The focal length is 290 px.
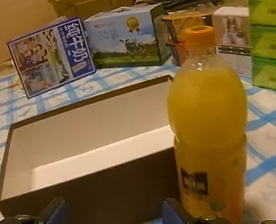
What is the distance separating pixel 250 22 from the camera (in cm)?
68.3

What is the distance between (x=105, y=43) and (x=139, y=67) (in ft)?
0.54

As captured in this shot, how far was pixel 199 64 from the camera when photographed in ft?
0.94

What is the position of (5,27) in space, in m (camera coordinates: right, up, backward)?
(-0.791, 0.526, -1.599)

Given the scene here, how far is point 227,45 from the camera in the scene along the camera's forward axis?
0.80 meters

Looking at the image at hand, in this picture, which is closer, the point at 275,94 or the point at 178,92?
the point at 178,92

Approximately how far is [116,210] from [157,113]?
11.15 inches

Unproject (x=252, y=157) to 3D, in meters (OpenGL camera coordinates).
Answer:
(0.209, -0.080, -0.499)

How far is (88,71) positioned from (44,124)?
0.56 m

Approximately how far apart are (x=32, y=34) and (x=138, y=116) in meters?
0.58

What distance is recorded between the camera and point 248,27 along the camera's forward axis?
28.30 inches

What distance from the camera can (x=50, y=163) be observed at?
608 mm

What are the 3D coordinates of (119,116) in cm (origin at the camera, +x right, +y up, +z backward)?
(-3.8, -1.1, -61.1)

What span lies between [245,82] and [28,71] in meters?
0.72

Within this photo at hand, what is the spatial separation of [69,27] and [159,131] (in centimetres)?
59.1

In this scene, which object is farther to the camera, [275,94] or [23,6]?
[23,6]

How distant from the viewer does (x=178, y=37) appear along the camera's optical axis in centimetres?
93.3

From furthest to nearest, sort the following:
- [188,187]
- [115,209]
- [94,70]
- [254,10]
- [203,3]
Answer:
1. [203,3]
2. [94,70]
3. [254,10]
4. [115,209]
5. [188,187]

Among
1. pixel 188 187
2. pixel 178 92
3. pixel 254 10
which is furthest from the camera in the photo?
pixel 254 10

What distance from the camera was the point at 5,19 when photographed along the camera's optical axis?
158.3cm

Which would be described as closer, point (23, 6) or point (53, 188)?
point (53, 188)

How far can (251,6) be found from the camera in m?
0.66

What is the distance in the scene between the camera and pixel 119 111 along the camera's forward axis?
606 mm
